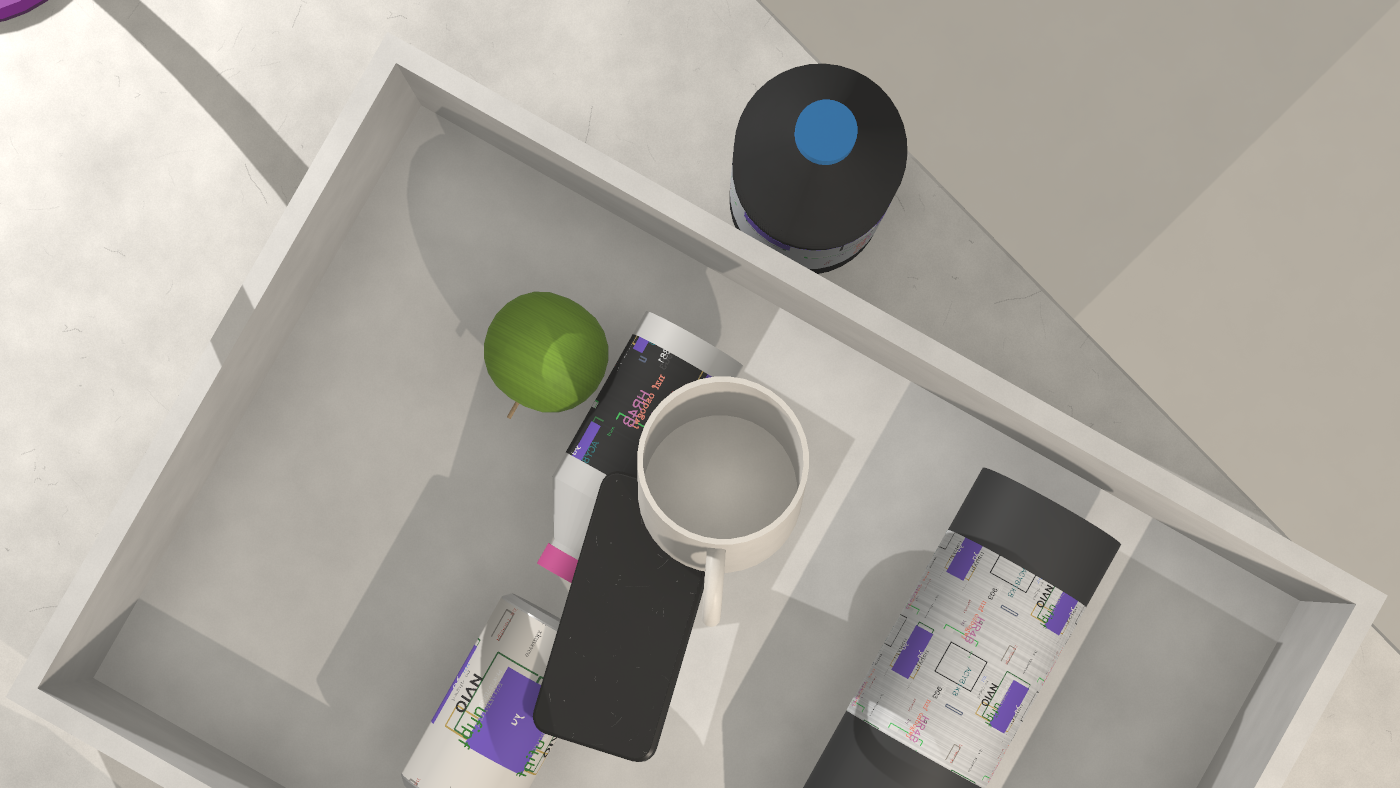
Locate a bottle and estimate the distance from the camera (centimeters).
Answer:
[816, 164], 168.5 centimeters

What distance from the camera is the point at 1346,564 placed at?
2.910 m

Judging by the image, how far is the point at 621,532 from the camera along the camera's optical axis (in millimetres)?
1888

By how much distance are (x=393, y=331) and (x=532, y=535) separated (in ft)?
0.463

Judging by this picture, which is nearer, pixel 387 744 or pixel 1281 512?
pixel 387 744

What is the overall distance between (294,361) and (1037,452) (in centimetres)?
42.7

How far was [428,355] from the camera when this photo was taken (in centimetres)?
197.1

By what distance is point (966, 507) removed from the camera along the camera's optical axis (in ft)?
6.264

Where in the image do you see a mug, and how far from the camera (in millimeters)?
(721,478), 1875 millimeters

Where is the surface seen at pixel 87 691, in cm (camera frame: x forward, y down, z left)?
(189.1, 16.3, 33.6)

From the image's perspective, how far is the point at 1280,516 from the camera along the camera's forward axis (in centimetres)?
291.2

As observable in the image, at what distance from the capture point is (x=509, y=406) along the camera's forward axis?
77.53 inches

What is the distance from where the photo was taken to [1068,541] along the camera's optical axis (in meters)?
1.880

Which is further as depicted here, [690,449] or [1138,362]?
[1138,362]

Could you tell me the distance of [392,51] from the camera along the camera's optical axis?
1811 millimetres

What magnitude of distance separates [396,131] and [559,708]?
338 millimetres

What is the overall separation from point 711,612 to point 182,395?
29.8 cm

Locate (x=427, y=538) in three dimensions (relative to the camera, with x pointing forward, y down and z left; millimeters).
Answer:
(1966, 82, 155)
